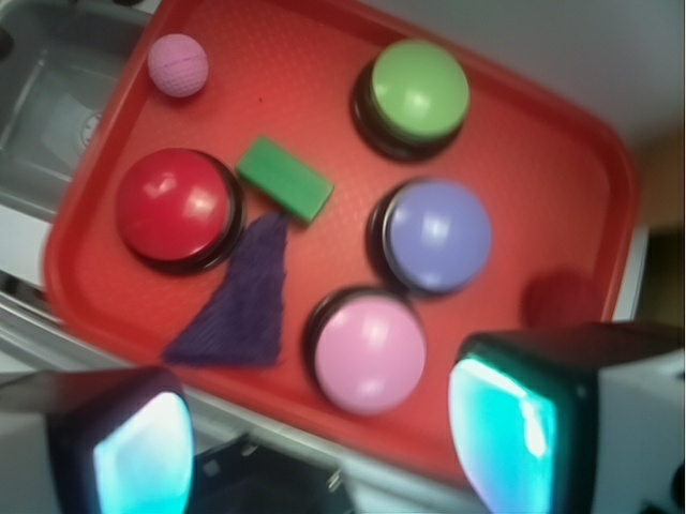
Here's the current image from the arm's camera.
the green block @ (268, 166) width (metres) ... 0.029
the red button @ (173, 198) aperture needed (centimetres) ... 6.9
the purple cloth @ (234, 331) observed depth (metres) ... 0.231
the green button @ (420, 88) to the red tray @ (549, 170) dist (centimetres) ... 13.2
